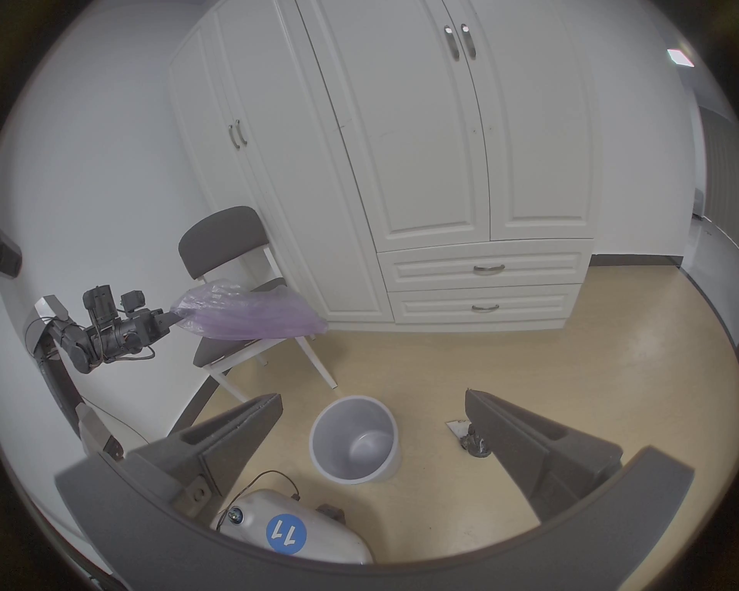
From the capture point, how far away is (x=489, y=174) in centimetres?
46.4

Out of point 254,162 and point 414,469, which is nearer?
point 414,469

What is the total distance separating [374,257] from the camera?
2.462ft

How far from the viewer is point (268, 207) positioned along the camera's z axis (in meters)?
0.733

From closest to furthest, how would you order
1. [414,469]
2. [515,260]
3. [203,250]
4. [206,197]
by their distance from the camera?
[414,469] → [515,260] → [203,250] → [206,197]

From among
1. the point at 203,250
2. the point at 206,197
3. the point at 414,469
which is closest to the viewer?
the point at 414,469

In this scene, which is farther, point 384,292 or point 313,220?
point 384,292

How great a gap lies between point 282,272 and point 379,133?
2.455 ft

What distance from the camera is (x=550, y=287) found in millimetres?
592

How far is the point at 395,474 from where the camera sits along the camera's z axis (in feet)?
1.611

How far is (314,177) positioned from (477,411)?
29.31 inches

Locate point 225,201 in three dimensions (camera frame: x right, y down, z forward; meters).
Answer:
(-0.682, -0.450, 0.763)

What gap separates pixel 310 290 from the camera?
0.975m

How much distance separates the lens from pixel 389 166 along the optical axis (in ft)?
1.757

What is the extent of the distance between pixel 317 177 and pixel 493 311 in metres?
0.843

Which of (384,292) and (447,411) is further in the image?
(384,292)

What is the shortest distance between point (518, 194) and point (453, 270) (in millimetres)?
333

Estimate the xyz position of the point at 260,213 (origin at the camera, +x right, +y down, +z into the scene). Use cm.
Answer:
(-46.8, -35.7, 76.0)

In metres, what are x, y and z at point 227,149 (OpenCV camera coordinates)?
(-0.584, -0.604, 0.596)

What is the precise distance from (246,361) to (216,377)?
2.041ft

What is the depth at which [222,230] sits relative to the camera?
2.250ft

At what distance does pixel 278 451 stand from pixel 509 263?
3.651 feet

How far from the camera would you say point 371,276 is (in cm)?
81.2
